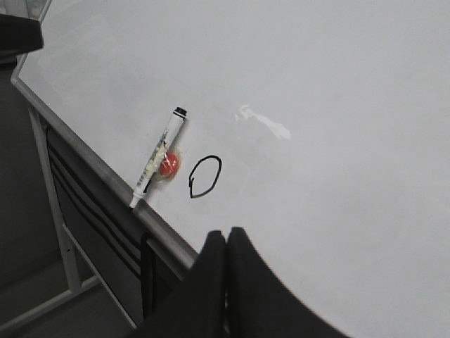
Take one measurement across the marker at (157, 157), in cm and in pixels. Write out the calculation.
Actual size ≈ 12.9 cm
Edges: (132, 208), (182, 109)
Size in pixels = √((182 - 132)² + (208 - 109)²) = 111 px
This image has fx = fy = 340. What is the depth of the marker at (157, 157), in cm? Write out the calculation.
Depth = focal length × actual size / size in pixels = 340 × 12.9 / 111 = 39.5 cm
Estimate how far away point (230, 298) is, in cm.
9.2
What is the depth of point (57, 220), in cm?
98.0
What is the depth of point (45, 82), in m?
0.619
